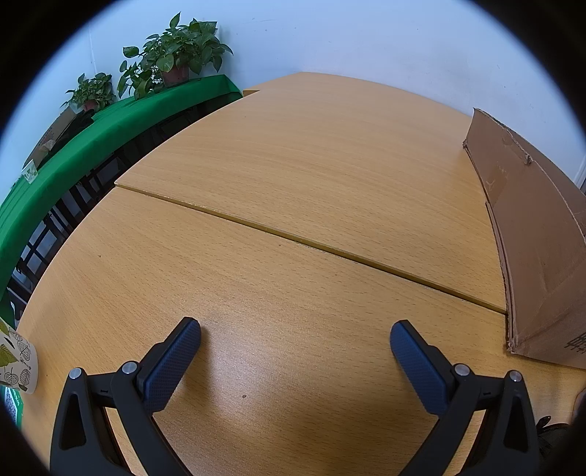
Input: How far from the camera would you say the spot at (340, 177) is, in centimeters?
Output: 18.7 centimeters
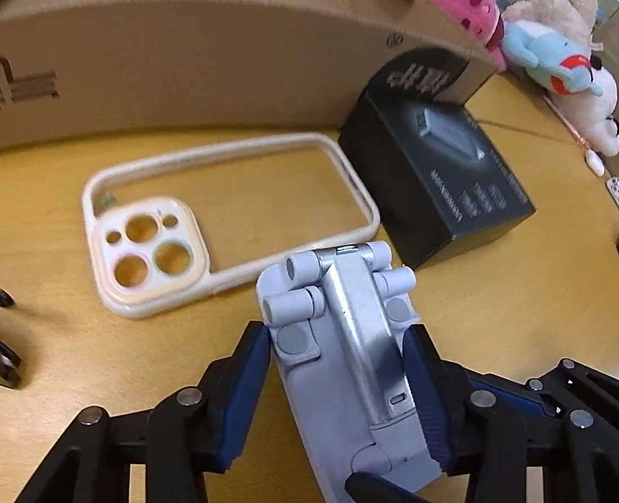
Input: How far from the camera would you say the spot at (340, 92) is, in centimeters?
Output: 18.6 centimeters
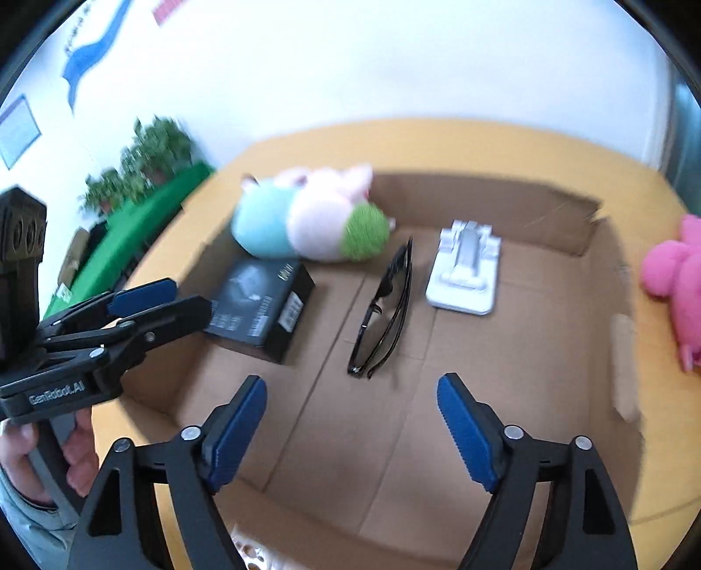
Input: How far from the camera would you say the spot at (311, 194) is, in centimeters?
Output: 26.0 centimeters
